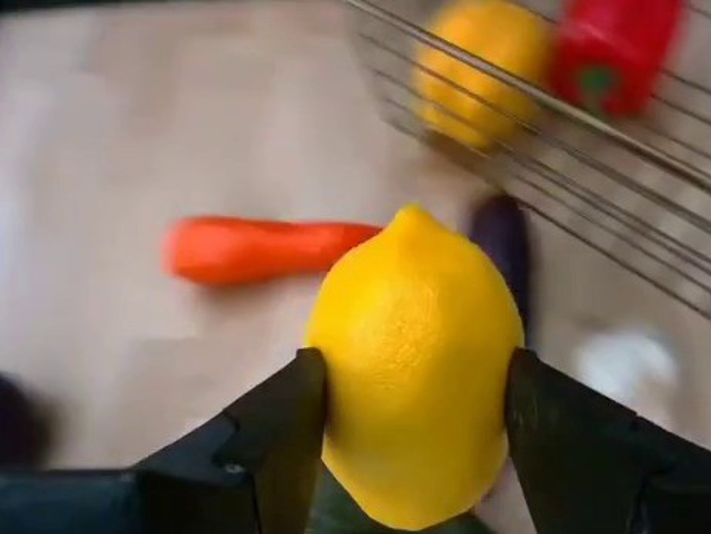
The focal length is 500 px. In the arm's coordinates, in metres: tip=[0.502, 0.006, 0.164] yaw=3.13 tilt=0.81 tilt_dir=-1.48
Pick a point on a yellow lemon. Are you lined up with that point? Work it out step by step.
Yellow lemon: pixel (415, 363)
Spot straight below the gripper: (421, 369)
Error right in the picture ≈ 0.000 m
Error up in the picture ≈ -0.003 m
Picture right, in the arm's axes = (cos(yaw), sin(yaw)) = (cos(3.13), sin(3.13)) = (-1.000, 0.012)
Picture up, in the arm's axes = (-sin(yaw), cos(yaw)) = (-0.012, -1.000)
Move = error right * picture right + error up * picture up = 0.000 * (-1.000, 0.012) + (-0.003) * (-0.012, -1.000) = (0.000, 0.003) m
Goal = tip + move = (0.502, 0.006) + (0.000, 0.003) = (0.502, 0.009) m
Length of the move = sqrt(0.000^2 + 0.003^2) = 0.003 m
Lined up (within 0.02 m)? 0.003 < 0.02, so yes
